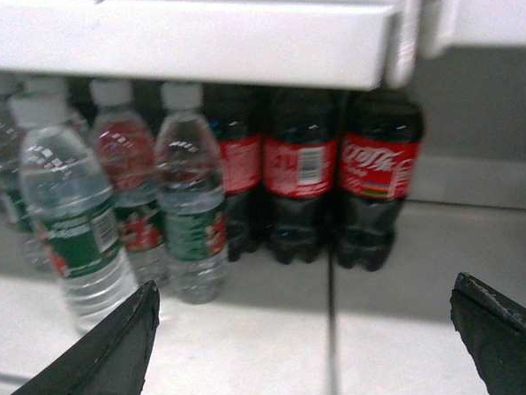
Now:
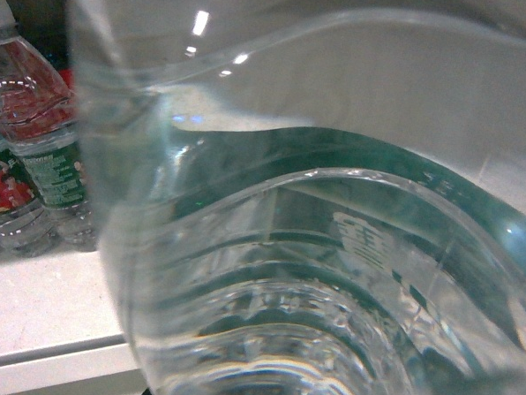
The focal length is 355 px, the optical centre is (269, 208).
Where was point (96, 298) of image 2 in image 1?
[186, 358]
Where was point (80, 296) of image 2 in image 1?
[172, 351]
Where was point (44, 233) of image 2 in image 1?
[156, 276]
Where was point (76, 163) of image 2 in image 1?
[207, 227]
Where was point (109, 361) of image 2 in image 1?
out of view
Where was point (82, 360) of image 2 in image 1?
out of view
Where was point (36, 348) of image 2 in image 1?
out of view
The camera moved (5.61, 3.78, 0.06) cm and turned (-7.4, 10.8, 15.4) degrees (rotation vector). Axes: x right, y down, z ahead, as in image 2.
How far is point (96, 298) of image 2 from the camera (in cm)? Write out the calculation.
Match in image 1: (186, 358)
Lens distortion: small
With the camera's turn undone = (186, 358) rotated by (7.4, -10.8, -15.4) degrees = (156, 338)
Disparity in x = 156 - 96 = 60 px
Pixels from centre = 156 - 269 = -113 px
Depth = (focal length * move right - pixels from centre * move ahead) / disparity = (355 * 5.61 - (-113) * 0.06) / 60 = (1991.55 - (-6.78)) / 60 = 1998.33 / 60 = 33.3 cm
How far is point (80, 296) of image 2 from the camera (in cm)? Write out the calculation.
Match in image 1: (172, 351)
Lens distortion: small
With the camera's turn undone = (172, 351) rotated by (7.4, -10.8, -15.4) degrees = (140, 337)
Disparity in x = 140 - 80 = 60 px
Pixels from centre = 140 - 269 = -129 px
Depth = (focal length * move right - pixels from centre * move ahead) / disparity = (355 * 5.61 - (-129) * 0.06) / 60 = (1991.55 - (-7.74)) / 60 = 1999.29 / 60 = 33.3 cm
